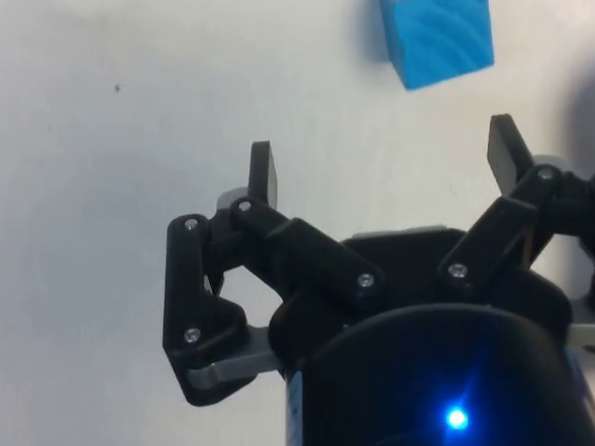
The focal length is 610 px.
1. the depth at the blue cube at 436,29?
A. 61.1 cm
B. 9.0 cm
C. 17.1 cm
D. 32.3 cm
D
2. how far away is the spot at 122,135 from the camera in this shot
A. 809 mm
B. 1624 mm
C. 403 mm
C
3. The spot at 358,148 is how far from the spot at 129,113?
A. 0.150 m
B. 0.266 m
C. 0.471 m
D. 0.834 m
A
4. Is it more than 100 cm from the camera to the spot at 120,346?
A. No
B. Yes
A
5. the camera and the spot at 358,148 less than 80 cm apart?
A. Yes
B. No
A
